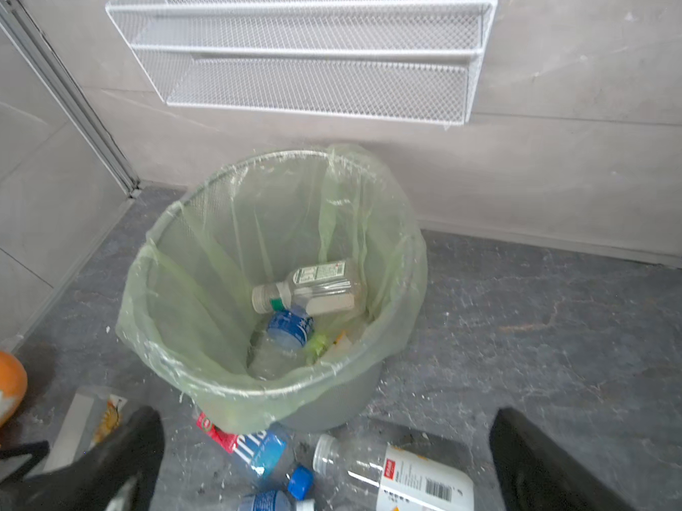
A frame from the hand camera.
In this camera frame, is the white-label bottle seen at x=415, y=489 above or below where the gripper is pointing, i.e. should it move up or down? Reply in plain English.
Down, in the camera frame.
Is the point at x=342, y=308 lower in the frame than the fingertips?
No.
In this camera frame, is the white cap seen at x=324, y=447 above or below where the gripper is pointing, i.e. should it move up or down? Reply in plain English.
Down, in the camera frame.
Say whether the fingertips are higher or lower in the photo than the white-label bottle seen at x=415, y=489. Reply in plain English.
The fingertips are higher in the photo.
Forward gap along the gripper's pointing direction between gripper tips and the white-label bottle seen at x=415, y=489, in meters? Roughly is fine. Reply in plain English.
0.15 meters forward.
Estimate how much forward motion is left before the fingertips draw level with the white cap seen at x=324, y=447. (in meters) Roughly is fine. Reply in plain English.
0.20 meters or so.
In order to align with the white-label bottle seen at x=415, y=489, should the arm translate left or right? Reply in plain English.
Right, as far as I can tell.
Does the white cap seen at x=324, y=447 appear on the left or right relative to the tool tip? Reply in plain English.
Should be left.
